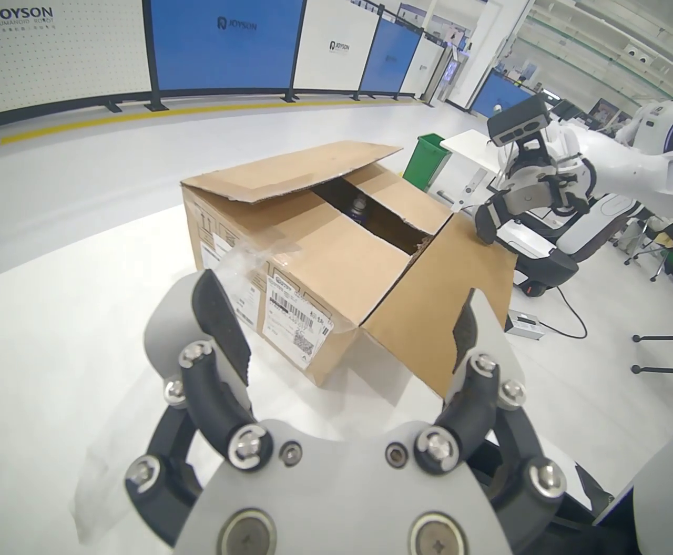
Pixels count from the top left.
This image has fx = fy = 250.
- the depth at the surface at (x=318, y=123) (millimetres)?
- roughly 2729 millimetres
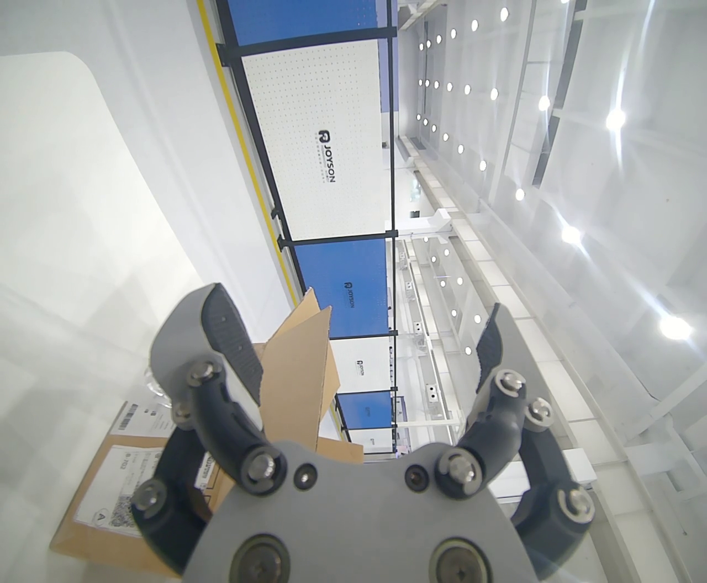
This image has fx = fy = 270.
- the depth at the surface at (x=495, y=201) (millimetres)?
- roughly 7638 millimetres
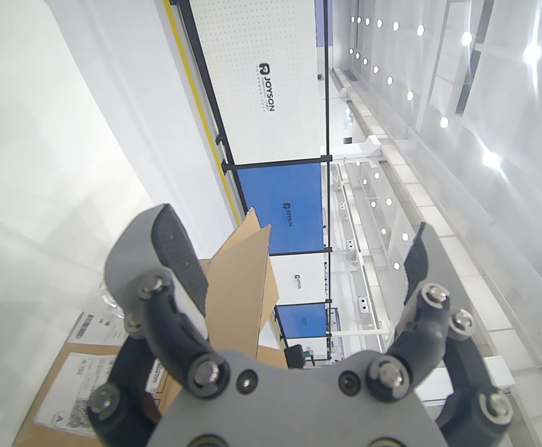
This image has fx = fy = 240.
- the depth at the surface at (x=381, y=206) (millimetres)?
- roughly 8787 millimetres
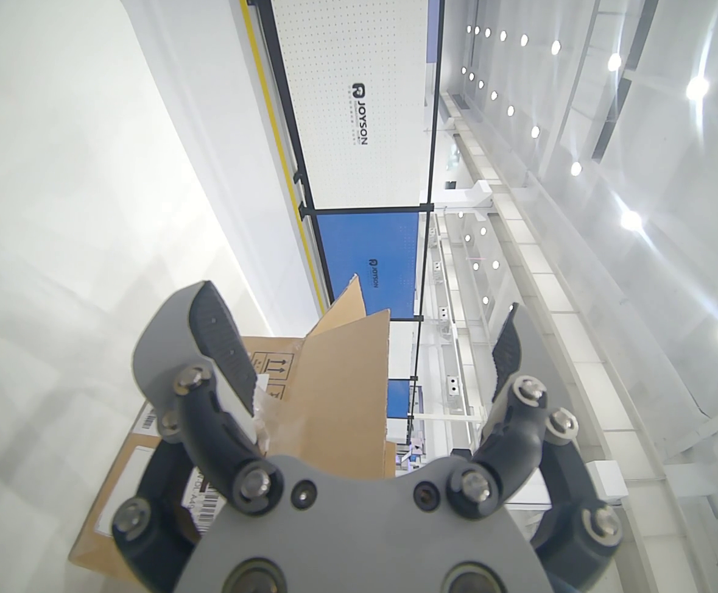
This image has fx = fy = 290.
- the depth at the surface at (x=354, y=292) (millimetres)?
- roughly 437 millimetres
